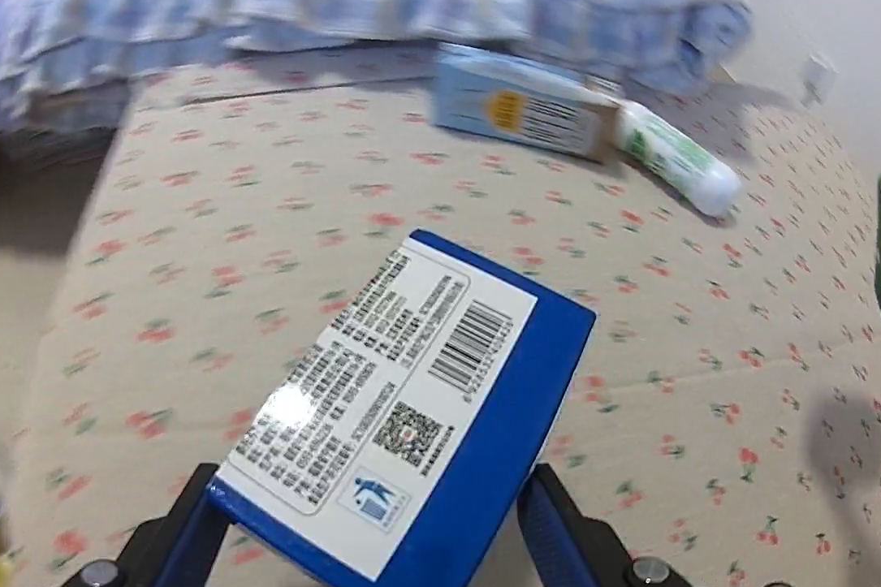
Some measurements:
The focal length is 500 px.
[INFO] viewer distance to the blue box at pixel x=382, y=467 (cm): 10.2
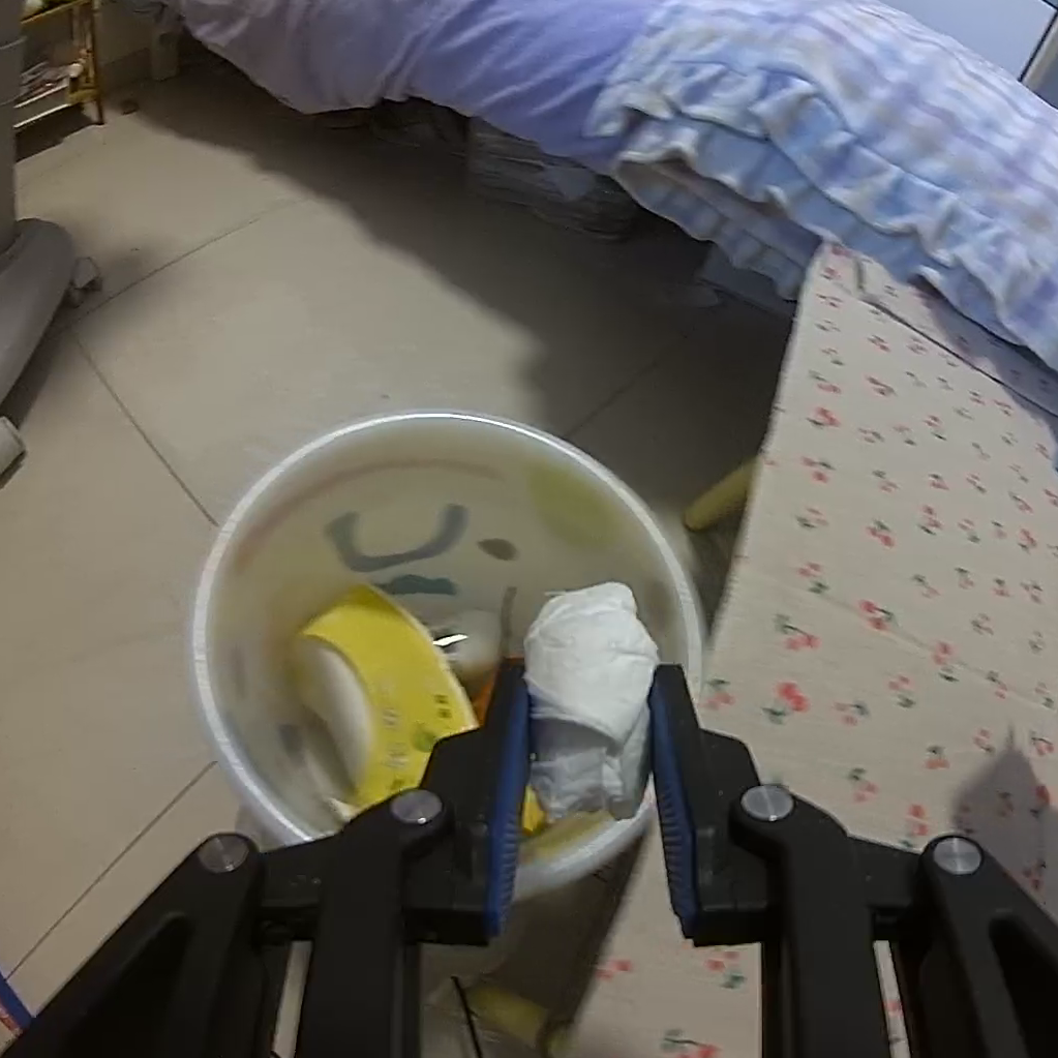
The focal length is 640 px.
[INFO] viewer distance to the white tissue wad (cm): 11.5
